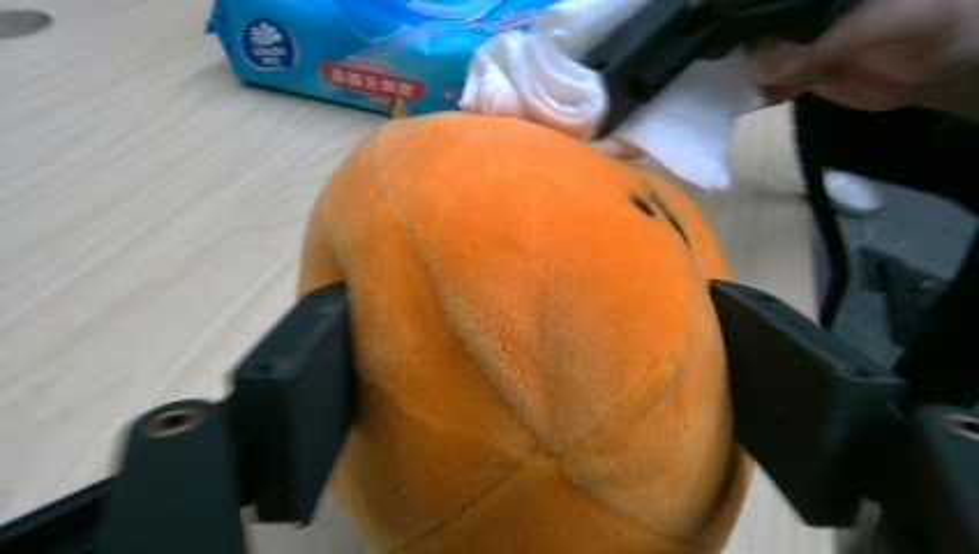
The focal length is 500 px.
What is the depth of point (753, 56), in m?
0.149
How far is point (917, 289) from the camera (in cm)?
116.2
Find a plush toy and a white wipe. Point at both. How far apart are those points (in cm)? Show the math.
Plush toy: at (525, 335), depth ~ 7.3 cm
White wipe: at (543, 75), depth ~ 11.4 cm
Difference across the image ~ 5.5 cm
Depth difference = 11.4 - 7.3 = 4.1 cm
Distance = sqrt(difference across the image**2 + depth difference**2) = sqrt(5.5**2 + 4.1**2) = 6.9 cm
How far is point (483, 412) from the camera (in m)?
0.073
